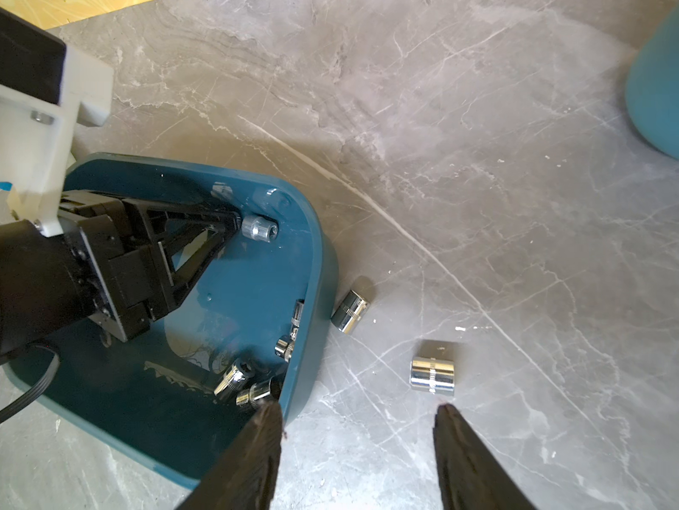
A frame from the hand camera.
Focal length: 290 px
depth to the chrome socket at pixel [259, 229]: 0.230 meters
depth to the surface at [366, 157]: 0.234 meters
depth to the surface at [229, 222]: 0.214 meters
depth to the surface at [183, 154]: 0.296 meters
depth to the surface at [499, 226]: 0.194 meters
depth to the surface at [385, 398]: 0.194 meters
